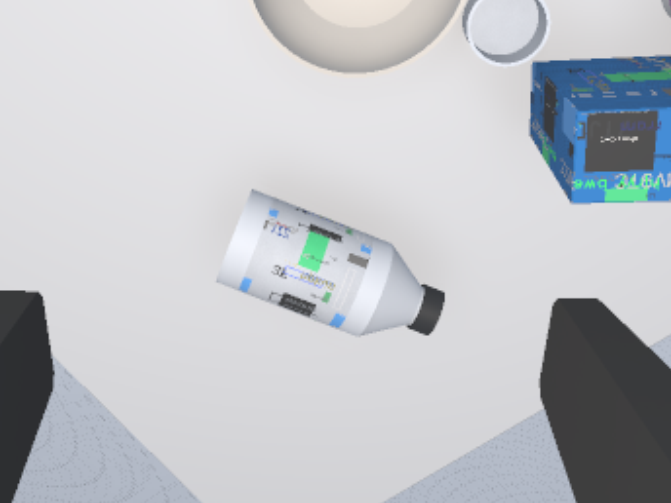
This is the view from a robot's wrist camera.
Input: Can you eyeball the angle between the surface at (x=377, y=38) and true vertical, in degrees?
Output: 48°
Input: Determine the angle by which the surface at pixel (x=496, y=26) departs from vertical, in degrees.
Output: 90°
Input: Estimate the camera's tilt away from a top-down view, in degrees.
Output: 25°
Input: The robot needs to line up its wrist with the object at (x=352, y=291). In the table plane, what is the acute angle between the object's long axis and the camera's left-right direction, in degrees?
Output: 22°
